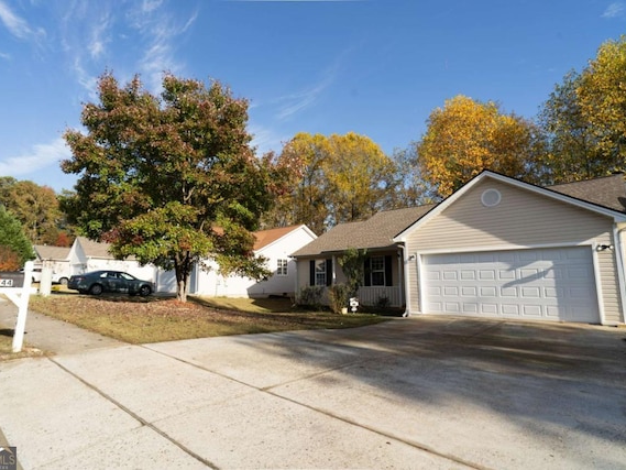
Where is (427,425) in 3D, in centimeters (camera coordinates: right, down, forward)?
(109, 182, 358)

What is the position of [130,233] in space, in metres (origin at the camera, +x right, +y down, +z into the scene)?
(-6.49, -0.04, 12.86)

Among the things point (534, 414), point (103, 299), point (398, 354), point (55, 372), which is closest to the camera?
point (534, 414)

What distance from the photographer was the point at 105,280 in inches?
845

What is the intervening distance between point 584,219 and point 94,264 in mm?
34907

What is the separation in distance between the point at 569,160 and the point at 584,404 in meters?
23.7

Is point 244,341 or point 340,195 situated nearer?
point 244,341

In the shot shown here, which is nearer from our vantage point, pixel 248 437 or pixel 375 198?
pixel 248 437

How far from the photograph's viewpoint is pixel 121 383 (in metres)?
4.70

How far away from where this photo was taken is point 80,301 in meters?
14.8

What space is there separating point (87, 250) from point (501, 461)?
37.6m

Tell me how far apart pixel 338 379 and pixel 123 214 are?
11.7 m

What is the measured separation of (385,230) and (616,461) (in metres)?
15.6

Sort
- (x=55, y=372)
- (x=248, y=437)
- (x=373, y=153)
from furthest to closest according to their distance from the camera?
(x=373, y=153) > (x=55, y=372) > (x=248, y=437)

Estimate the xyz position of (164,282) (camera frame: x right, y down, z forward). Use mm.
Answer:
(-11477, 3640, 28050)

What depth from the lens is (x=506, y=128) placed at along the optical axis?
27.1 m

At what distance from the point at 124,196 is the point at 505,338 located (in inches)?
488

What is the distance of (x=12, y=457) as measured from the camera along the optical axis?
2932 mm

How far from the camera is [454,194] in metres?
13.6

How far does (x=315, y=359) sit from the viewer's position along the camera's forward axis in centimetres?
626

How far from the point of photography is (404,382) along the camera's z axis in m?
4.98

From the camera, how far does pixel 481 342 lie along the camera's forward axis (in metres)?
8.25

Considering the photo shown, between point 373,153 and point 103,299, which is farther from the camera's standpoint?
point 373,153
